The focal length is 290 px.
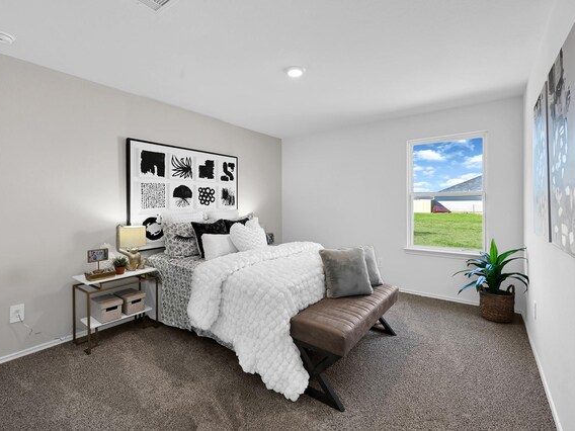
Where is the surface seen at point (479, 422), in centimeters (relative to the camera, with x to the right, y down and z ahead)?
(112, 121, 173)

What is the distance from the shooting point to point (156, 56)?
2360mm

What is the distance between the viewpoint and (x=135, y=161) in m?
3.12

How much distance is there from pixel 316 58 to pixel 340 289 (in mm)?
1974

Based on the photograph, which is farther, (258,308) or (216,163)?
(216,163)

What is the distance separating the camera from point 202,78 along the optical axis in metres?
2.78

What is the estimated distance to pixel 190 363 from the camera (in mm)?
2282

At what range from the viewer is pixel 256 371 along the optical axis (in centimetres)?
203

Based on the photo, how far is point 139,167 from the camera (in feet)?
10.4

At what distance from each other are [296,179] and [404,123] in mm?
1953

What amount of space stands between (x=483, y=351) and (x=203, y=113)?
403 centimetres

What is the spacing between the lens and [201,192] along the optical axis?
3876mm

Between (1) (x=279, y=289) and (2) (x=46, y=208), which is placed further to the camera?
(2) (x=46, y=208)

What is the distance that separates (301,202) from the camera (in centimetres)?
514

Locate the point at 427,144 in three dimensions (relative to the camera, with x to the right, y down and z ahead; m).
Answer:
(1.96, -1.00, 4.10)

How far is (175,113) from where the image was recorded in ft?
11.7

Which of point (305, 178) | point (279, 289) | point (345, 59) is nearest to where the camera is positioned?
point (279, 289)

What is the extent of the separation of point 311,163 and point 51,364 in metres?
4.18

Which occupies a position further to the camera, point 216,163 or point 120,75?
point 216,163

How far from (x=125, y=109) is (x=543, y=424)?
13.9ft

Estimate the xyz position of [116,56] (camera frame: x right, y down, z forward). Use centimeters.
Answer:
(-143, -133, 234)

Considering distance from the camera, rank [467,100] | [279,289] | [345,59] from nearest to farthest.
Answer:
[279,289]
[345,59]
[467,100]

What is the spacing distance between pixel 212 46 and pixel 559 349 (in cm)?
303
